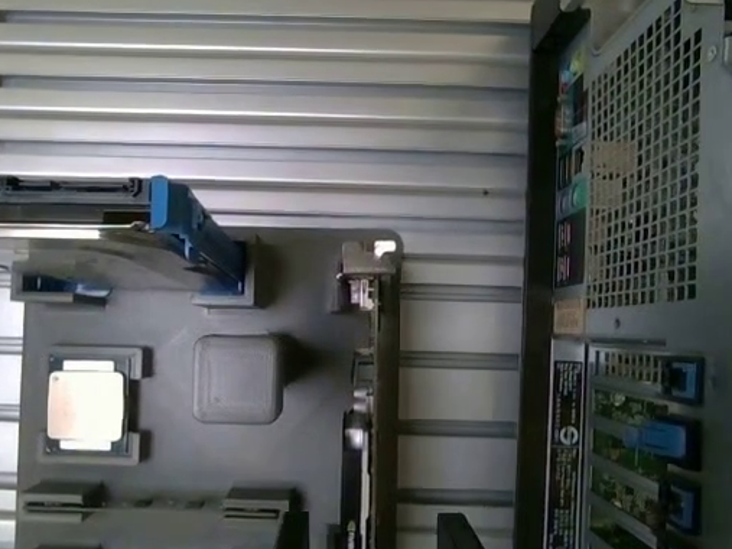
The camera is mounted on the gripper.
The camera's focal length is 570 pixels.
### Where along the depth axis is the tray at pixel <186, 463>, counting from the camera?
about 310 mm

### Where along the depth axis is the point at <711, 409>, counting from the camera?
about 181 mm

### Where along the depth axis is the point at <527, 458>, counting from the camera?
about 312 mm

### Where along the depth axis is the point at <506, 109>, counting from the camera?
about 352 mm

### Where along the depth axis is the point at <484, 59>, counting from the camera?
about 354 mm

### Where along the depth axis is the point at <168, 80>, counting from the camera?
about 343 mm

